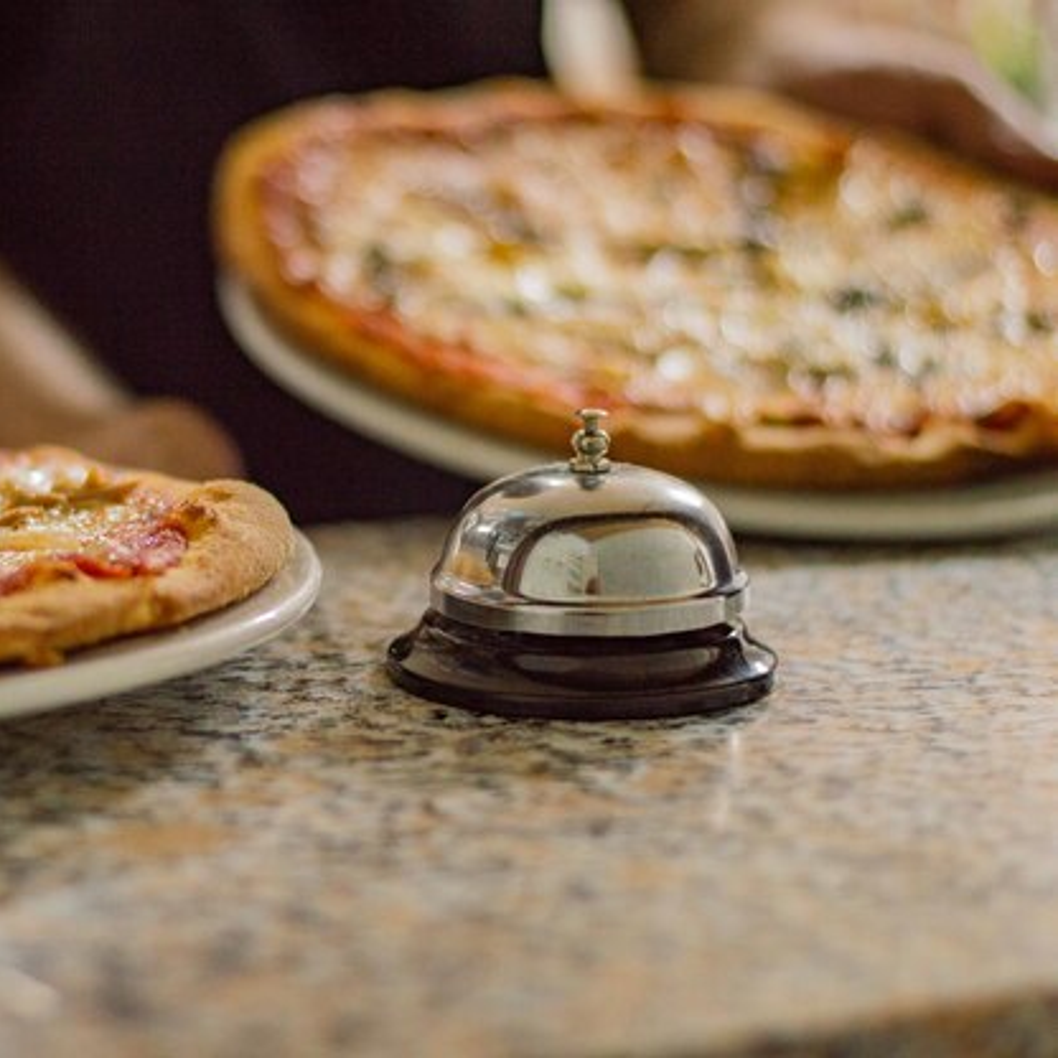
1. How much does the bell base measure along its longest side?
86 millimeters.
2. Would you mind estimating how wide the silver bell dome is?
64 millimeters.
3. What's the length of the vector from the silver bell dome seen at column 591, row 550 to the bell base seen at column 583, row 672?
27 millimeters.
